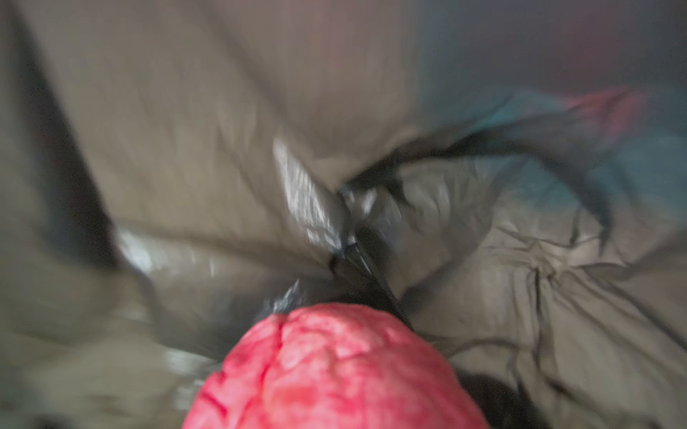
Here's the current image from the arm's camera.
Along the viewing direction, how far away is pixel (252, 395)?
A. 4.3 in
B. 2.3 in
B
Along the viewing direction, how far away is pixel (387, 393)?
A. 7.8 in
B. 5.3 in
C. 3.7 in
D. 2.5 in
D
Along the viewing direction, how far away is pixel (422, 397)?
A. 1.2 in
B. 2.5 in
B
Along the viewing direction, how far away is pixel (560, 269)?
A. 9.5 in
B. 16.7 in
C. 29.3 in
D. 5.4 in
D
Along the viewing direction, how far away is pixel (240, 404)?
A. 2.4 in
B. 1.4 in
A
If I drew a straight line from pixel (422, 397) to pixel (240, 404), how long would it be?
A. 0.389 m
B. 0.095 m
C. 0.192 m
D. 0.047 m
D
